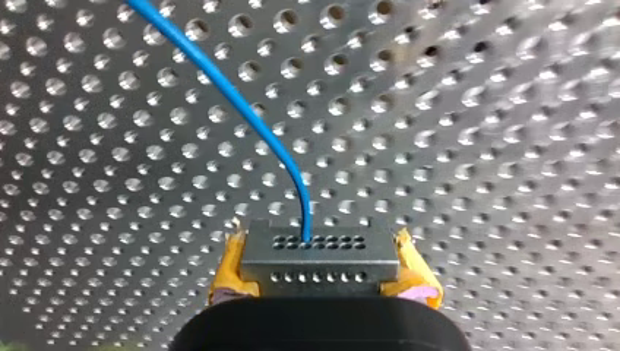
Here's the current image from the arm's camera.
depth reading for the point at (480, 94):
20 cm.
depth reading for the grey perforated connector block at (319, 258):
11 cm.
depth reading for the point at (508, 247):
25 cm.
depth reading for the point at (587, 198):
22 cm.
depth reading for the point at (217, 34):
19 cm.
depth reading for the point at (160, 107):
22 cm.
